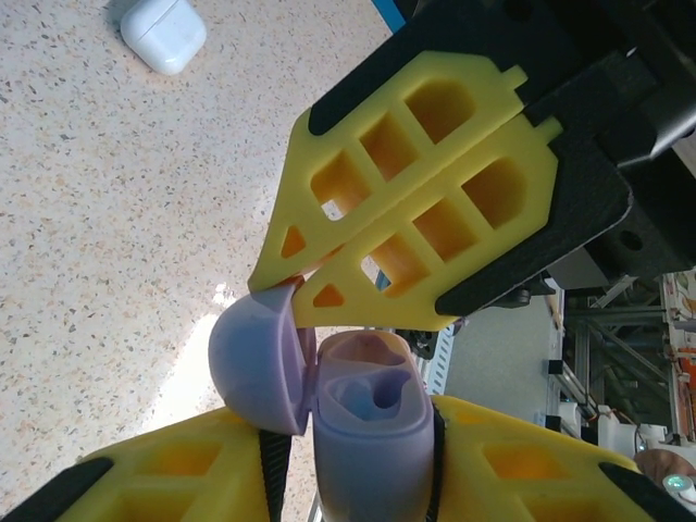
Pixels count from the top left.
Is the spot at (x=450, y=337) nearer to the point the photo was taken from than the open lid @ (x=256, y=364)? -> No
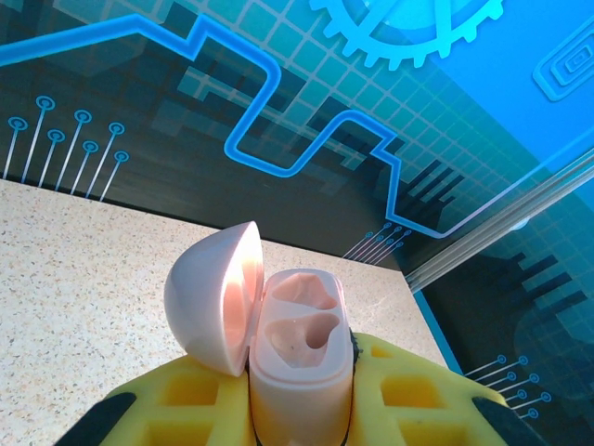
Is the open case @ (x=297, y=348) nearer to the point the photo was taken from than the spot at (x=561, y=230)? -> Yes
